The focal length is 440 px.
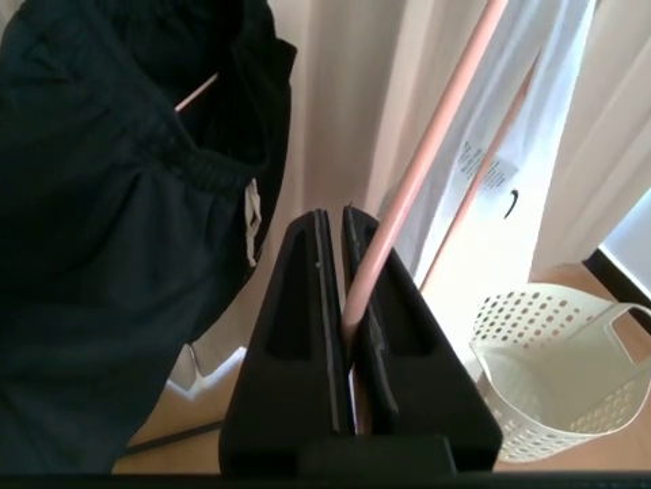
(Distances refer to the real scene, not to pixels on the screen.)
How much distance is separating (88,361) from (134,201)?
0.14m

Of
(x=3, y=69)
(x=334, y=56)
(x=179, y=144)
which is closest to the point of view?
(x=3, y=69)

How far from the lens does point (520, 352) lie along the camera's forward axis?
126.1cm

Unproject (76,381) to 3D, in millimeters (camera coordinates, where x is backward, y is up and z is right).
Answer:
(-341, -111, -202)

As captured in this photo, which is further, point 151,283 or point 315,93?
point 315,93

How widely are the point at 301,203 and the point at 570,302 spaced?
2.401 feet

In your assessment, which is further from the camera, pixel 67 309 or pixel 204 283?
pixel 204 283

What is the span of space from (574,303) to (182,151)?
1081mm

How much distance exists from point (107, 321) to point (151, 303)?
0.129ft

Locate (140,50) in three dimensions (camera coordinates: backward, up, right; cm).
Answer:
(-36.5, 16.6, -15.9)

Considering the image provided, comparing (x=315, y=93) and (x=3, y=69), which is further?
(x=315, y=93)

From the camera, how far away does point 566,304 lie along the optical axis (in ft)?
3.68

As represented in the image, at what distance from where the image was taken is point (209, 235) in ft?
1.32

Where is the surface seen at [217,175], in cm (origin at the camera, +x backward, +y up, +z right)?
(-36.2, 5.7, -9.1)

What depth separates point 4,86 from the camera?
230mm

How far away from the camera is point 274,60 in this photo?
0.47 meters

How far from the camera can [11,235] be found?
0.828ft

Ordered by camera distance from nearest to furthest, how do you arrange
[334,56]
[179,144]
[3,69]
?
[3,69] → [179,144] → [334,56]

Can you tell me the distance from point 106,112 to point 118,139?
0.065ft

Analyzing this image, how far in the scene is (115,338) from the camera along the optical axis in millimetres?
354

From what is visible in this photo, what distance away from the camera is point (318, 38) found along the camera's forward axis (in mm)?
622

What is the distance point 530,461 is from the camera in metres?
1.08

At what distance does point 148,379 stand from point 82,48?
298mm
